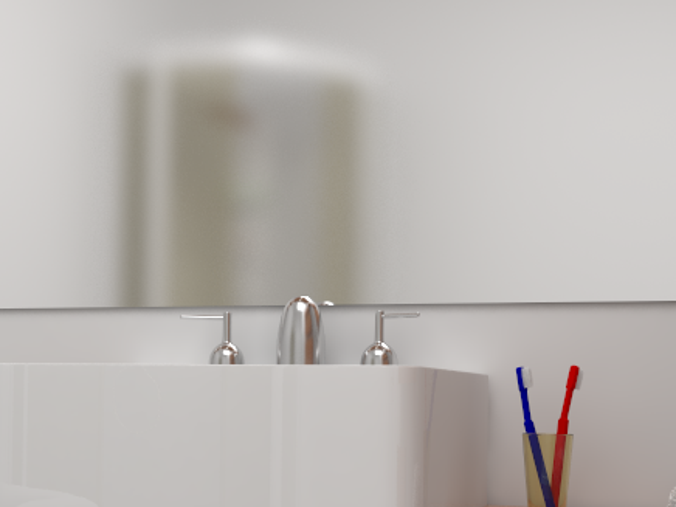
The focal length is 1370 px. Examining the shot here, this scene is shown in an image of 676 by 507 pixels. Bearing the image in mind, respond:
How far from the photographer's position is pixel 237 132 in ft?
8.12

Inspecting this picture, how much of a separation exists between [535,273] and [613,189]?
0.18 m

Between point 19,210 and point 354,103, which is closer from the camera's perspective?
point 354,103

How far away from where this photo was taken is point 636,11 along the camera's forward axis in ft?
7.56

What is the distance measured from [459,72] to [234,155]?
42 cm

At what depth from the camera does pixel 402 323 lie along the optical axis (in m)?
2.36

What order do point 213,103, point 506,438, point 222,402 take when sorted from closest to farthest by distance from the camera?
point 222,402 → point 506,438 → point 213,103

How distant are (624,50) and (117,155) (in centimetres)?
90

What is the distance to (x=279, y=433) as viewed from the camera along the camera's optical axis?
183 cm

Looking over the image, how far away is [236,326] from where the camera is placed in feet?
8.03

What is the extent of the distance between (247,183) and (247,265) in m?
0.15

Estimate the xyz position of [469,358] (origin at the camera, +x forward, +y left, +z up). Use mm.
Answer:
(2325, -217, -177)

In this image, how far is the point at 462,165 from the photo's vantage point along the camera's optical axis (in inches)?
92.7

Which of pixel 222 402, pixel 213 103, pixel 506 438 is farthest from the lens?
pixel 213 103

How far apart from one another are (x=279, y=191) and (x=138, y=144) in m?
0.29

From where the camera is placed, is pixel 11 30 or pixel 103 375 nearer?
pixel 103 375

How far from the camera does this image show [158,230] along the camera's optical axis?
2499 mm

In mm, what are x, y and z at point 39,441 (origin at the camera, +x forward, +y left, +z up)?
(1930, 427, -268)

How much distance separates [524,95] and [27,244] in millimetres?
952

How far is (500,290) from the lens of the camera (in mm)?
2316

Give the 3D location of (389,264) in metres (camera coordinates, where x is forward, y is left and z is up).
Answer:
(2.37, -0.09, -0.02)

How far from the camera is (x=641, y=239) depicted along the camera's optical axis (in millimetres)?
2262
